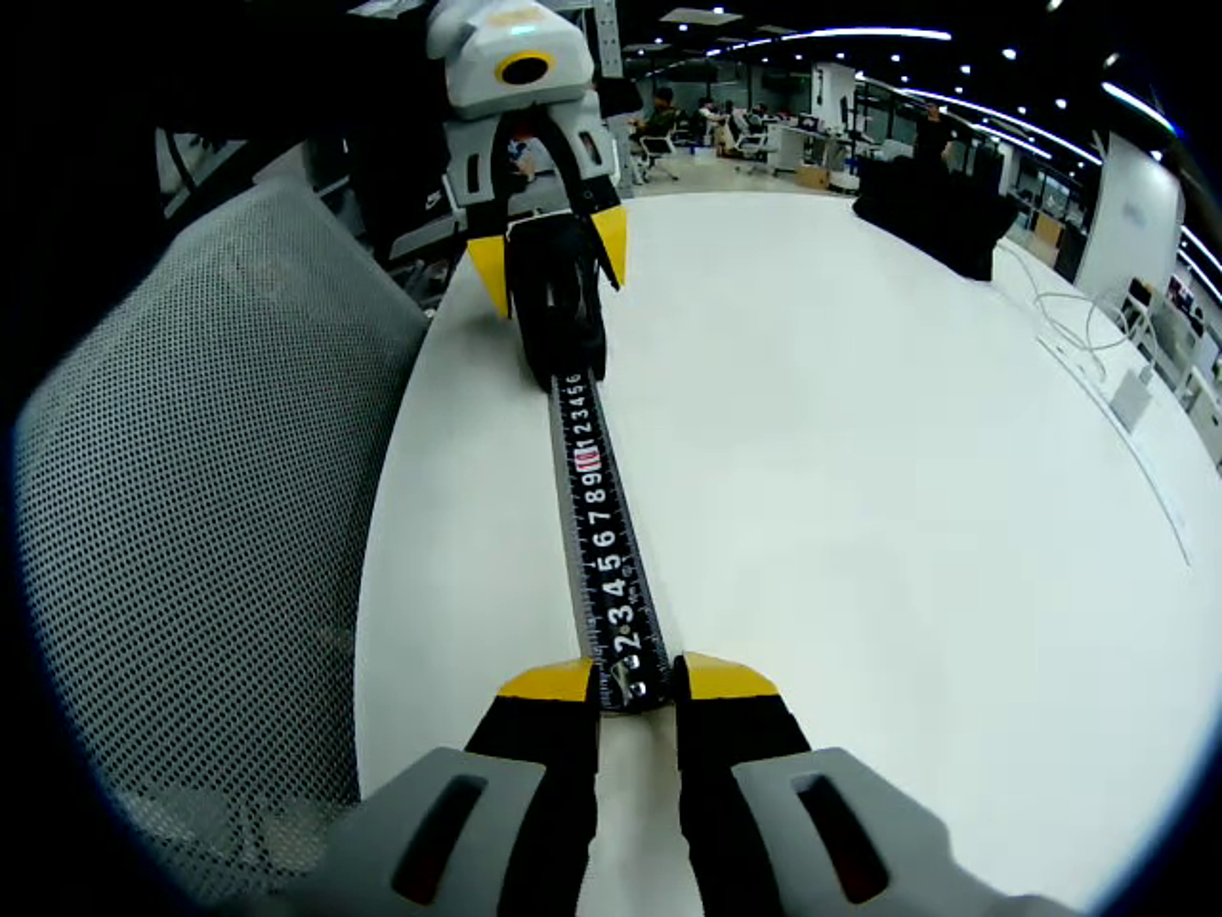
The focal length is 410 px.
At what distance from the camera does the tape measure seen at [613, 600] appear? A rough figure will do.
14 centimetres.
